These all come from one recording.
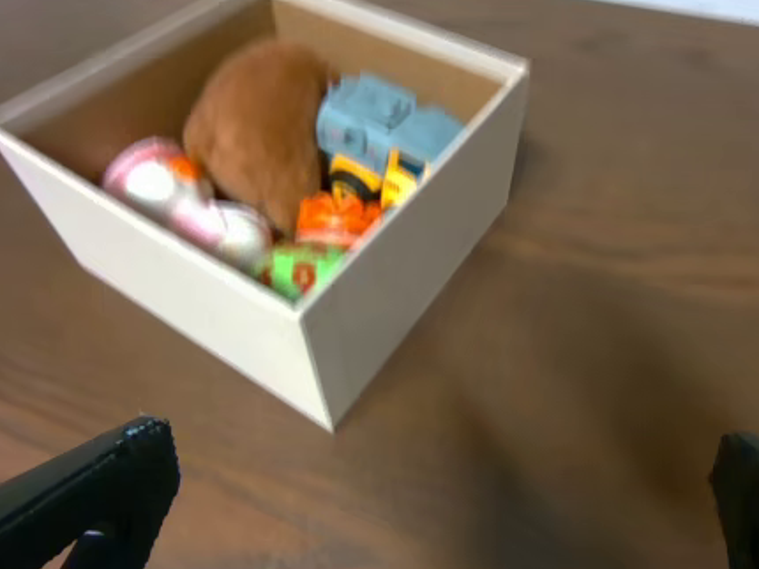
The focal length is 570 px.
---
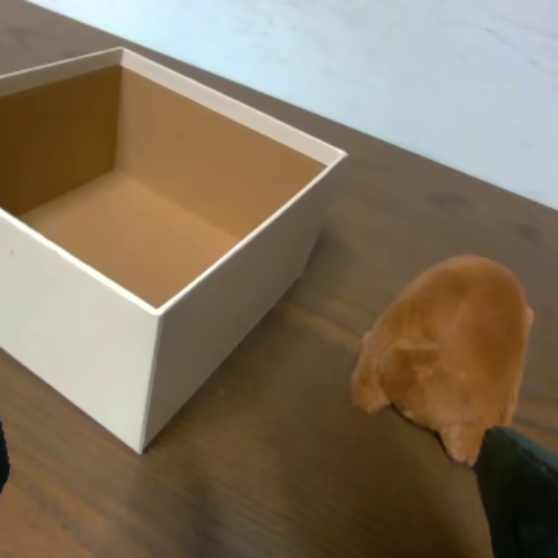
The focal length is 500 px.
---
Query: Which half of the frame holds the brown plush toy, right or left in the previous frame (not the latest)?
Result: left
